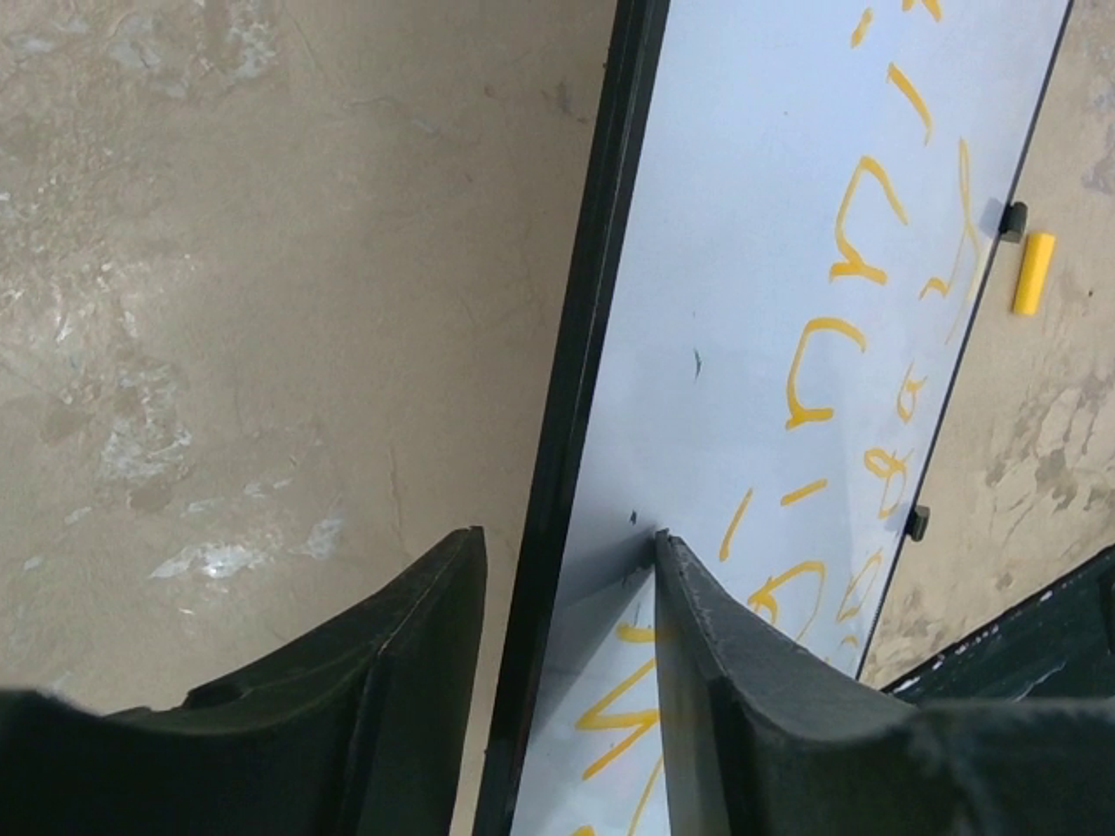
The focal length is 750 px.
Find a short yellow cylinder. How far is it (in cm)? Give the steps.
Pixel: (1037, 286)
Endpoints: (1026, 314), (1042, 232)
Size in pixels = √((1042 - 1026)² + (314 - 232)²) = 84 px
Actual size ≈ 4.2 cm
Distance = focal length · actual size / size in pixels = 750 · 4.2 / 84 = 37.5 cm
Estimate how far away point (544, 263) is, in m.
0.295
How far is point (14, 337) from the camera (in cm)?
23.9
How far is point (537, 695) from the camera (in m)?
0.136
